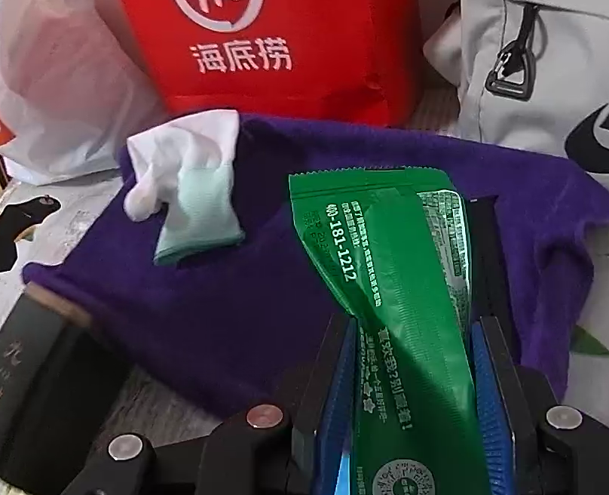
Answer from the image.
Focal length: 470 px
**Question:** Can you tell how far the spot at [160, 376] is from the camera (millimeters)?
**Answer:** 259 millimeters.

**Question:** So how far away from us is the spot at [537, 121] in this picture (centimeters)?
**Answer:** Roughly 26.1 centimeters.

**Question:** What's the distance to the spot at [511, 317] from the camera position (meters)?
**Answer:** I'd estimate 0.239 meters.

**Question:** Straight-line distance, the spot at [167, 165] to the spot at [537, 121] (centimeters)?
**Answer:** roughly 26.1 centimeters

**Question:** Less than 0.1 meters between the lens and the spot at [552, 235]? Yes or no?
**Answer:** No

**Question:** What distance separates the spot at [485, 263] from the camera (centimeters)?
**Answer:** Around 26.6 centimeters.

